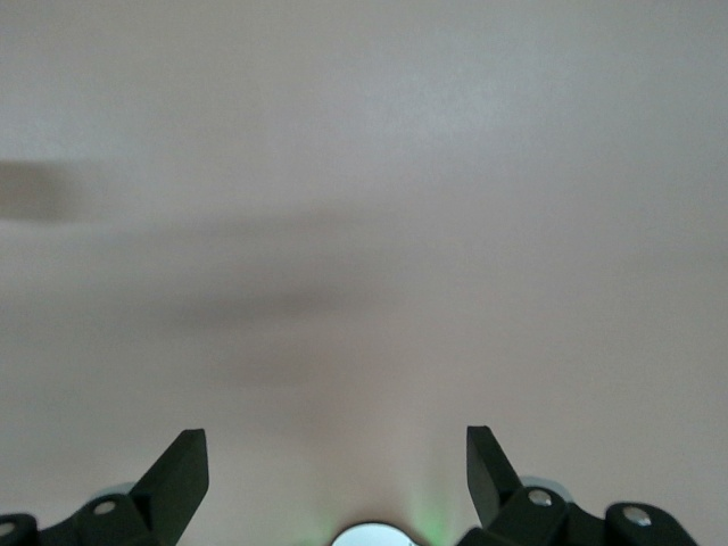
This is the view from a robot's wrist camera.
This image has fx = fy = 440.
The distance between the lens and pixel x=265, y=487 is sixty-eight centimetres.
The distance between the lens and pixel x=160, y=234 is fifty-nine centimetres.
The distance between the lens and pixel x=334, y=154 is fifty-six centimetres.
